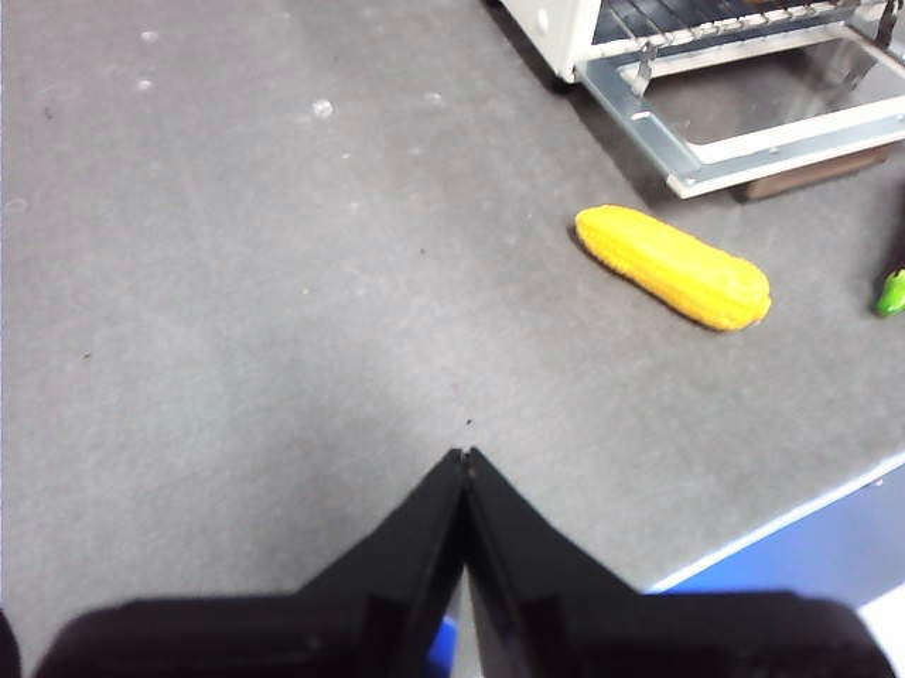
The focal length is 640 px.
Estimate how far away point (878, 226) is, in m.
0.487
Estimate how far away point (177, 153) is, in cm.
48.8
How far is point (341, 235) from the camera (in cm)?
45.3
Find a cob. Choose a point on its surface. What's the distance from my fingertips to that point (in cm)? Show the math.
Where the fingertips would meet: pixel (468, 493), depth ≈ 12.3 cm
Cob: pixel (675, 263), depth ≈ 40.6 cm
Forward = object depth - fingertip depth = 40.6 - 12.3 = 28.3 cm
Right of the fingertips ≈ 13.3 cm
Down from the fingertips ≈ -7.8 cm
Distance = √(forward² + right² + down²) = √(28.3² + 13.3² + (-7.8)²) = 32.2 cm
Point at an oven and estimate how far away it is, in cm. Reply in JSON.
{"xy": [559, 21], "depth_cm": 50.0}
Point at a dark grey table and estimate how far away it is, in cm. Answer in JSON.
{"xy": [256, 283], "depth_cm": 42.5}
